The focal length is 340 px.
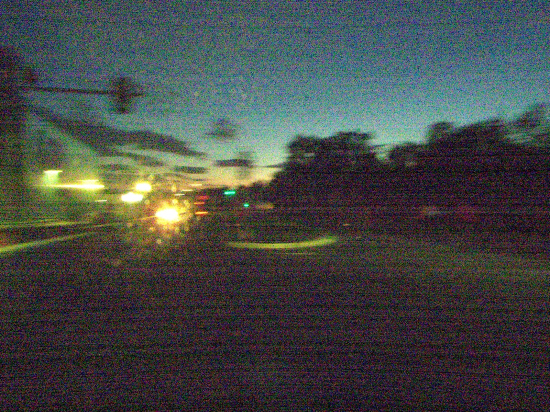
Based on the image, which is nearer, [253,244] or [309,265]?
[309,265]

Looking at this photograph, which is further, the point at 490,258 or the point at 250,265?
the point at 490,258

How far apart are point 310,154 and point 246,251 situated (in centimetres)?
5264

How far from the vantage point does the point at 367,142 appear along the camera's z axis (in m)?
44.8

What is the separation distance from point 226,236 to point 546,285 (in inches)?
460

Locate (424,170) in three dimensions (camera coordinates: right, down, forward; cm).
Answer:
(2600, -585, 5795)

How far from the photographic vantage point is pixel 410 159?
61.1 metres

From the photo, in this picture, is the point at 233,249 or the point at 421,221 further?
the point at 421,221

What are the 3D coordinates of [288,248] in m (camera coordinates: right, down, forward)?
(0.46, 1.39, 11.42)

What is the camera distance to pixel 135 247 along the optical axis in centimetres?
1307

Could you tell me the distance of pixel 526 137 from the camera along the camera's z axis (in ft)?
76.7

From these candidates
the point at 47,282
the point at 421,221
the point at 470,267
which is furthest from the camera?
the point at 421,221

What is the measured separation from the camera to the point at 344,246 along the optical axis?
40.2 ft

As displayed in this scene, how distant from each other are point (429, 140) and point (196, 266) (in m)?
62.0

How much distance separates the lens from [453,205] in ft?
92.8

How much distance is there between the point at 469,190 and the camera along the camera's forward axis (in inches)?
1054

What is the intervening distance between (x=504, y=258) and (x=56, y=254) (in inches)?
563

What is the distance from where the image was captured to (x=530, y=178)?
22.5 meters

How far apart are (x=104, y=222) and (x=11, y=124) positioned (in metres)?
13.7

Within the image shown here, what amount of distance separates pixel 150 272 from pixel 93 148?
214 ft

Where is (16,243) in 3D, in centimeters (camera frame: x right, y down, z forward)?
(-1026, 144, 1371)

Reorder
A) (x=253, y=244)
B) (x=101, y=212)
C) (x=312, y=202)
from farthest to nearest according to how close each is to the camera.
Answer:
(x=312, y=202), (x=101, y=212), (x=253, y=244)

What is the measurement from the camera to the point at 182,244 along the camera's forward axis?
1353 centimetres
